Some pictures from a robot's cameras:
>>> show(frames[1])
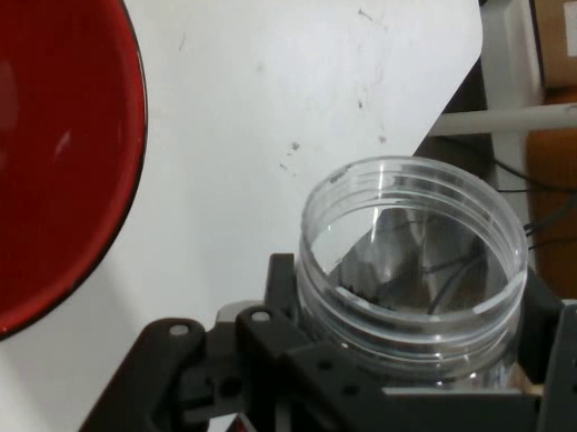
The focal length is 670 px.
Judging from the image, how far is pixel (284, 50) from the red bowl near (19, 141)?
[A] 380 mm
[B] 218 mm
B
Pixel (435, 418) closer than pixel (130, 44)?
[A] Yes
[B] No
A
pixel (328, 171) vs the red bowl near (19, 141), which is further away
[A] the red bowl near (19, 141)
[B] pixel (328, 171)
B
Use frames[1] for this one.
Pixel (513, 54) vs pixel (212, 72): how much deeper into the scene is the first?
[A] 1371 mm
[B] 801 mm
B
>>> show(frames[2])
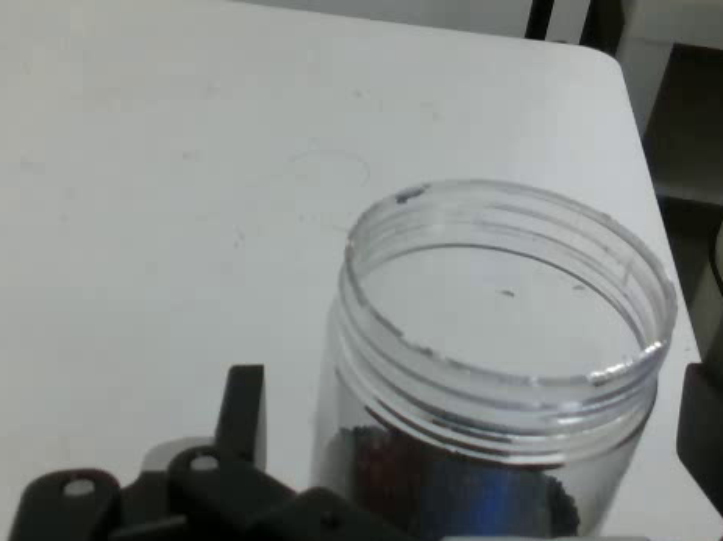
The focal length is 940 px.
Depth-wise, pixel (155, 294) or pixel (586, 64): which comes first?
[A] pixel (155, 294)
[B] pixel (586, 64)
A
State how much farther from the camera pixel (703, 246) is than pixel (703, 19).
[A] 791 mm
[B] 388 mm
B
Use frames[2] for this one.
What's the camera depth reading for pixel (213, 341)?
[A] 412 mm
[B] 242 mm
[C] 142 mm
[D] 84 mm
A
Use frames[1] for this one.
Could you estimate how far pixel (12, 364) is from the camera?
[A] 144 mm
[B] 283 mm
B
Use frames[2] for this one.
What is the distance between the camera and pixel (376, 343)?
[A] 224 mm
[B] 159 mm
B
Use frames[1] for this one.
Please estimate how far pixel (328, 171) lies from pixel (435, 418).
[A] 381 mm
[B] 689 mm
A
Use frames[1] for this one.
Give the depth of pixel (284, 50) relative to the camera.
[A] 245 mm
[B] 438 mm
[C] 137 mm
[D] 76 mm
B
